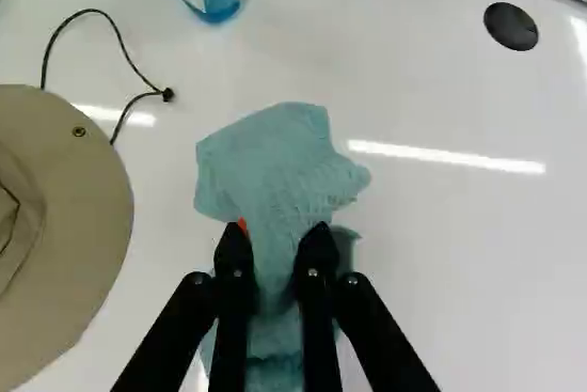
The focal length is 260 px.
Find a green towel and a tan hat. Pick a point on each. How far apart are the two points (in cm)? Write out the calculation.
Green towel: at (271, 169), depth ≈ 13.6 cm
Tan hat: at (27, 201), depth ≈ 24.3 cm
Gap across the image ≈ 23.9 cm
Depth gap = 24.3 - 13.6 = 10.7 cm
Straight-line distance = sqrt(gap across the image^2 + depth gap^2) = sqrt(23.9^2 + 10.7^2) = 26.2 cm
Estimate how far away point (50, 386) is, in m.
0.225
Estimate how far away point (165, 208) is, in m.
0.279
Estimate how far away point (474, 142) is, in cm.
32.2
